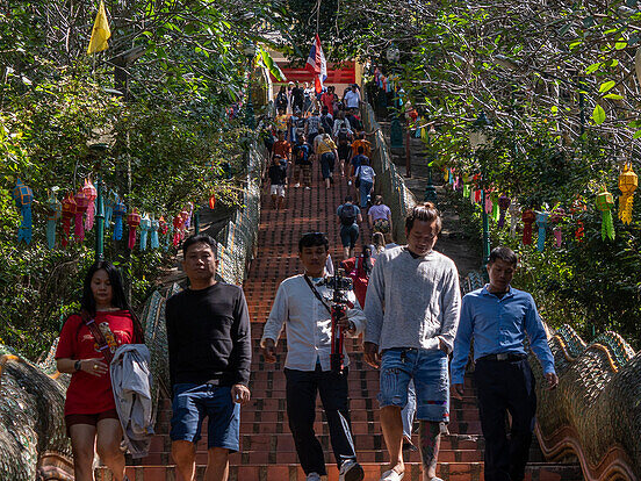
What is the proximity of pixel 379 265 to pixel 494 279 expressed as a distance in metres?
0.67

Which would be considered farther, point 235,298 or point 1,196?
point 1,196

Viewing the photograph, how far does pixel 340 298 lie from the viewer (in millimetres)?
7435

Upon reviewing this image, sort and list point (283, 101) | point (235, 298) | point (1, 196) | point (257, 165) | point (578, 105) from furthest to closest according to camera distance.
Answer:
point (283, 101) → point (257, 165) → point (578, 105) → point (1, 196) → point (235, 298)

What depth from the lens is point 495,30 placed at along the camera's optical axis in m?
20.2

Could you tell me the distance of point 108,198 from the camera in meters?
18.5

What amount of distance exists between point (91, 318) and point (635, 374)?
11.1ft

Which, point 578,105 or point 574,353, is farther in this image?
point 578,105

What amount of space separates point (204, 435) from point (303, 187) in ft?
72.7

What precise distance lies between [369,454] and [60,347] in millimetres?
3749

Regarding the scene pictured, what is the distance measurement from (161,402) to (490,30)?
10206 mm

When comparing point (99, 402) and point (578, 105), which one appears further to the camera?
point (578, 105)

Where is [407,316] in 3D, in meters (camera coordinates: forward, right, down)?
(7.47, 0.49, 0.43)

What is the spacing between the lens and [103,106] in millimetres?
17131

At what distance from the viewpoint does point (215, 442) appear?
683 centimetres

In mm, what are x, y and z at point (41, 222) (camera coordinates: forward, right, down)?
(16954, -3575, -229)

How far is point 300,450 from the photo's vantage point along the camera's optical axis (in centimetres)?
757

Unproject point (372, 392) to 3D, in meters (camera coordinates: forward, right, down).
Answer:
(13.84, 0.55, 1.60)

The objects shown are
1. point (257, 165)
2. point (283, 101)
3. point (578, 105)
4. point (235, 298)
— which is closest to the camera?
point (235, 298)

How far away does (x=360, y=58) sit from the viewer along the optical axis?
40339 millimetres

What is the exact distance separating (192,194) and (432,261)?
54.7ft

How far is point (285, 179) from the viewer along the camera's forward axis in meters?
32.2

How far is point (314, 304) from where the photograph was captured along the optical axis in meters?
7.38
